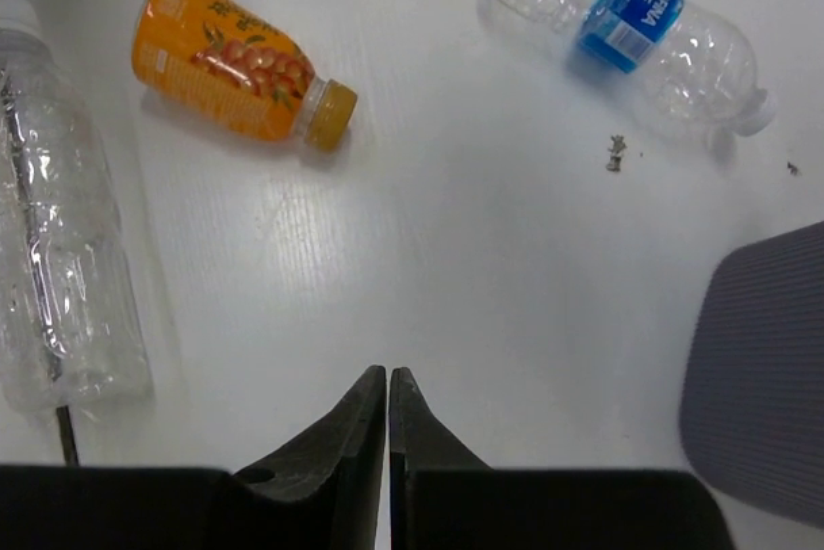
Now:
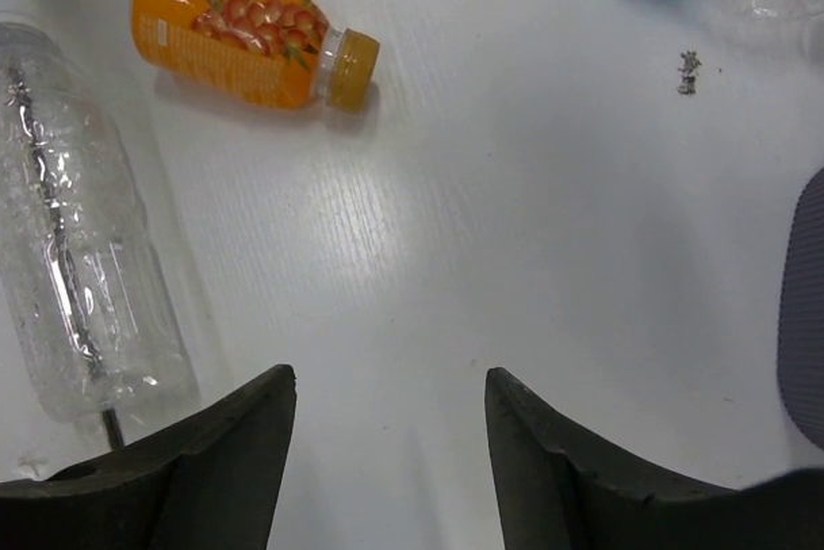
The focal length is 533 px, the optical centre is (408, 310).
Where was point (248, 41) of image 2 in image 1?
[241, 81]
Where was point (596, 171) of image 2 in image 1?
[532, 227]
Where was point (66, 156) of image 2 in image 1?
[48, 158]
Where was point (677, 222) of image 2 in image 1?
[595, 279]
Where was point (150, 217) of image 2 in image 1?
[125, 224]
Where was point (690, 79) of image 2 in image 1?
[617, 158]
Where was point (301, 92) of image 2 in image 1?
[282, 129]
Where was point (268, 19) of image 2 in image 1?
[261, 63]
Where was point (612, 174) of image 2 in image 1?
[546, 231]
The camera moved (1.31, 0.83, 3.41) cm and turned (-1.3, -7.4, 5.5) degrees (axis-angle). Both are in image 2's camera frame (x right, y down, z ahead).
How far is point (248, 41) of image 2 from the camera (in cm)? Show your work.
In image 1: (241, 81)
Lens distortion: small
Corrected for the turn = (241, 81) rotated by (1.3, 7.4, -5.5) degrees = (292, 88)
Shift in y = 88 − 41 = 47 px
Pixels from centre = 88 − 310 = -222 px
Depth = (focal length × move down − pixels from centre × move ahead) ÷ shift = (533 × 0.83 − (-222) × 3.41) ÷ 47 = (442.39 − (-757.02)) ÷ 47 = 1199.41 ÷ 47 = 25.5 cm
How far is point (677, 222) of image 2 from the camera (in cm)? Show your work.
In image 1: (595, 279)
Lens distortion: small
Corrected for the turn = (595, 279) rotated by (1.3, 7.4, -5.5) degrees = (672, 243)
Shift in y = 243 − 222 = 21 px
Pixels from centre = 243 − 310 = -67 px
Depth = (focal length × move down − pixels from centre × move ahead) ÷ shift = (533 × 0.83 − (-67) × 3.41) ÷ 21 = (442.39 − (-228.47)) ÷ 21 = 670.86 ÷ 21 = 31.9 cm
